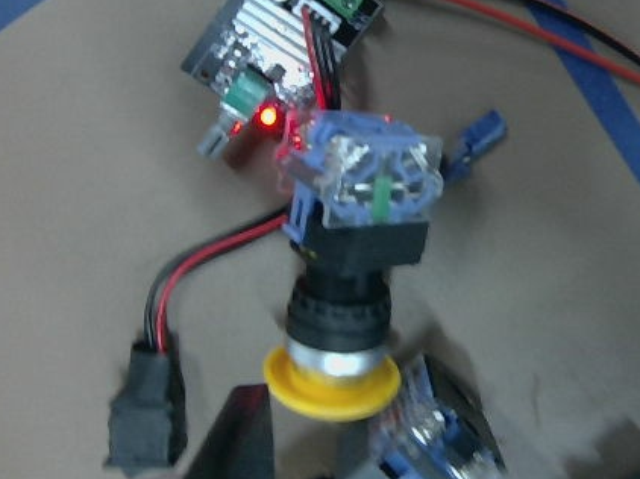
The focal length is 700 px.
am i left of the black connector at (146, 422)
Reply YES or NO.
NO

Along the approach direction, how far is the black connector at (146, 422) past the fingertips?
approximately 1.8 inches

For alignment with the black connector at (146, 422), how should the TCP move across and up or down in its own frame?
3.8 inches left / 1.2 inches down

